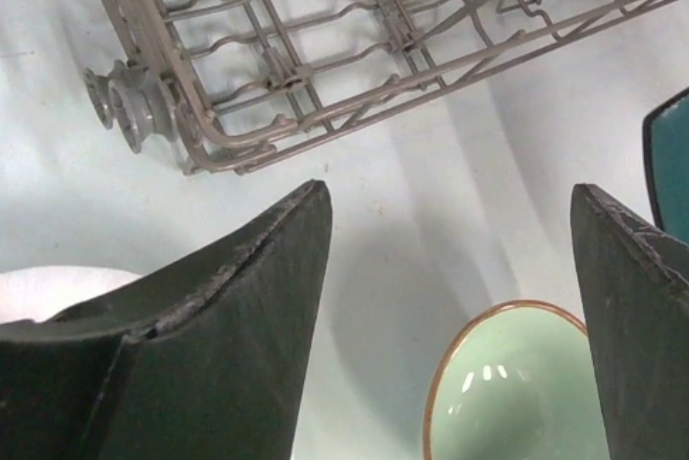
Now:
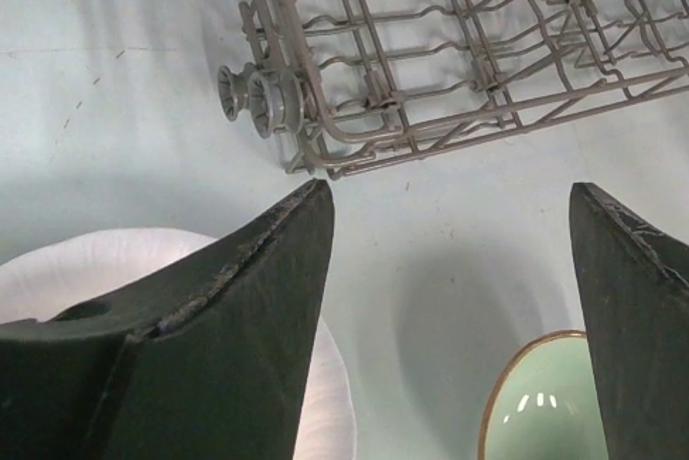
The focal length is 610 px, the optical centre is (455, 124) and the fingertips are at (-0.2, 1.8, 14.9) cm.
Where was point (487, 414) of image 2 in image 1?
[433, 392]
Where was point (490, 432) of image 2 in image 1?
[436, 410]
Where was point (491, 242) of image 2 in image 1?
[425, 214]
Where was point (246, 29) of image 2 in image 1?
[112, 19]
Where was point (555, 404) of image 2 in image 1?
[505, 373]
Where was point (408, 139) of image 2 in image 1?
[313, 124]
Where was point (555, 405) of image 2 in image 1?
[505, 375]
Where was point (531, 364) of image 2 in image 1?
[479, 337]
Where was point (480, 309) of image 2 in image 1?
[420, 286]
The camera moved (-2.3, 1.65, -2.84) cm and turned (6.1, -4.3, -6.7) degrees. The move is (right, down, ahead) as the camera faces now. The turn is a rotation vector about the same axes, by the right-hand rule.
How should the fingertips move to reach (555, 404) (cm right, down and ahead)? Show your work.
Same point in image 1: (505, 373)
Lens distortion: small
Corrected for the turn = (505, 373) rotated by (-6.1, 4.3, 6.7) degrees = (520, 462)
Parallax in y = 462 − 404 = 58 px
Pixels from centre = 462 − 124 = 338 px
Depth = (focal length × move down − pixels from centre × move ahead) / parallax = (610 × 1.65 − 338 × (-2.84)) / 58 = (1006.5 − (-959.92)) / 58 = 1966.42 / 58 = 33.9 cm
Right of the camera = (x − centre x) × depth / focal length = (555 − 455) × 33.9 / 610 = 5.6 cm
Down from the camera = (y − centre y) × depth / focal length = (404 − 124) × 33.9 / 610 = 15.6 cm
Offset = (right, down, depth) − fingertips = (5.6, 15.6, 33.9) − (-0.2, 1.8, 14.9) = (5.8, 13.8, 19.0) cm
Is that point where the fingertips would close? no
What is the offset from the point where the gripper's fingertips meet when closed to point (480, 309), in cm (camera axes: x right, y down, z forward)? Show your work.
Same point in image 1: (420, 286)
Lens distortion: small
Corrected for the turn = (420, 286) rotated by (-6.1, 4.3, 6.7) degrees = (442, 354)
Parallax in y = 354 − 309 = 45 px
Pixels from centre = 354 − 124 = 230 px
Depth = (focal length × move down − pixels from centre × move ahead) / parallax = (610 × 1.65 − 230 × (-2.84)) / 45 = (1006.5 − (-653.2)) / 45 = 1659.7 / 45 = 36.9 cm
Right of the camera = (x − centre x) × depth / focal length = (480 − 455) × 36.9 / 610 = 1.5 cm
Down from the camera = (y − centre y) × depth / focal length = (309 − 124) × 36.9 / 610 = 11.2 cm
Offset = (right, down, depth) − fingertips = (1.5, 11.2, 36.9) − (-0.2, 1.8, 14.9) = (1.7, 9.4, 22.0) cm
Is that point where the fingertips would close? no
